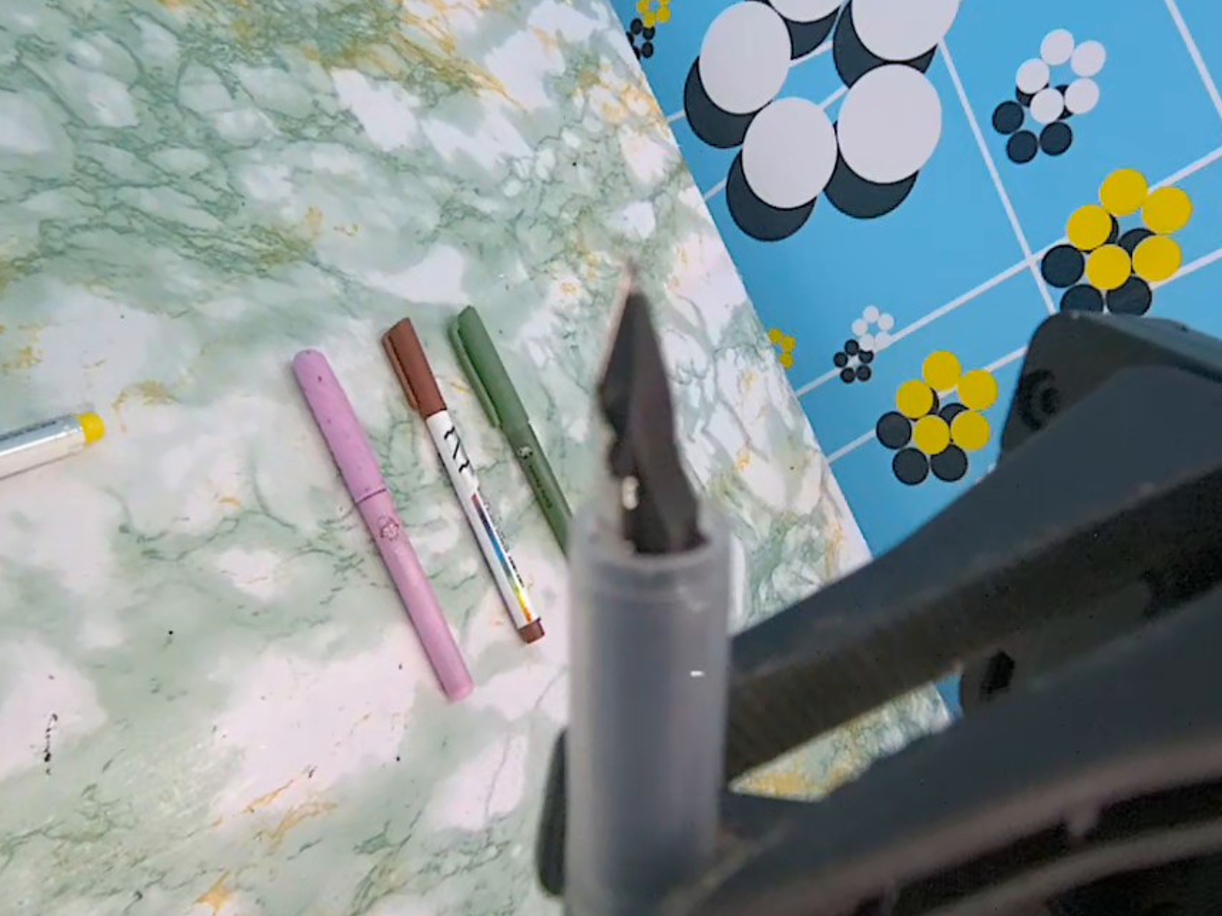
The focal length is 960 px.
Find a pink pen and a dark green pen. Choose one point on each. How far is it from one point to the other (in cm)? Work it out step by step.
Pink pen: at (348, 443), depth ≈ 36.3 cm
Dark green pen: at (472, 336), depth ≈ 44.0 cm
Offset in the image plane ≈ 5.9 cm
Depth offset = 44.0 - 36.3 = 7.7 cm
Straight-line distance = √(offset in the image plane² + depth offset²) = √(5.9² + 7.7²) = 9.7 cm
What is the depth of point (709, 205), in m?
0.780
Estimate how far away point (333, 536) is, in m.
0.352
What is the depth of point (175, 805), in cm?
27.5
